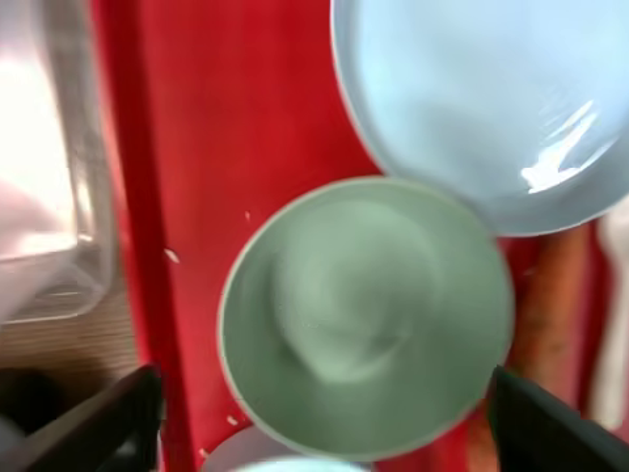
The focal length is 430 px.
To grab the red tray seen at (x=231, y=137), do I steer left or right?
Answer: left
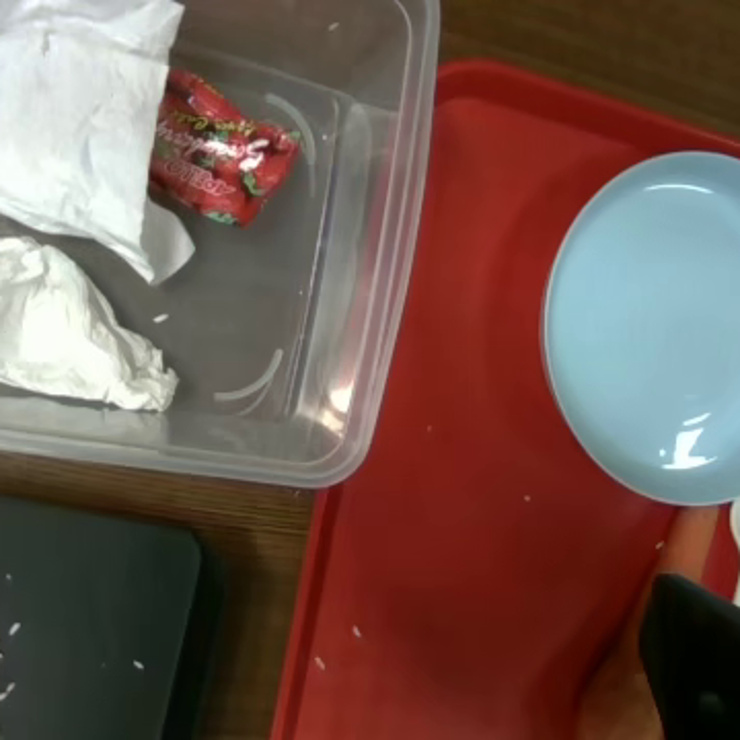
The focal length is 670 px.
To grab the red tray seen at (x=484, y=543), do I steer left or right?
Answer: right
